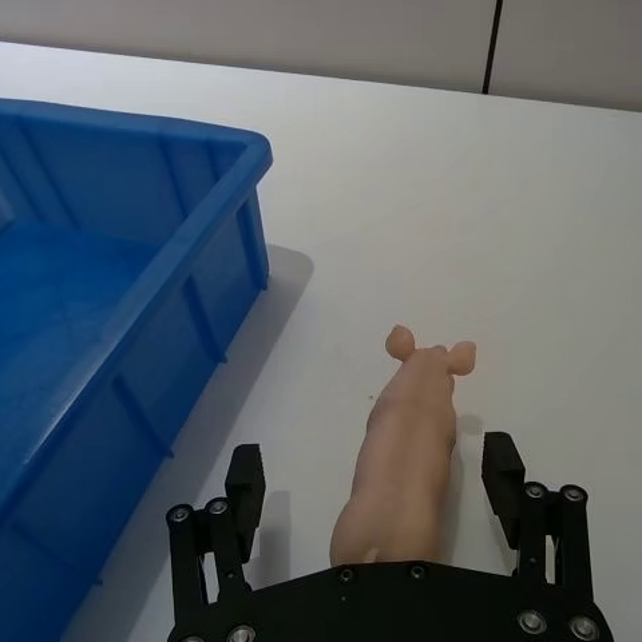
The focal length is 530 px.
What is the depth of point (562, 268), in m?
0.27
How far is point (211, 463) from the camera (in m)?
0.20
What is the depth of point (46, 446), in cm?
12.8
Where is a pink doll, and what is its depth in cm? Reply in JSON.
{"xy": [412, 430], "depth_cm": 15.4}
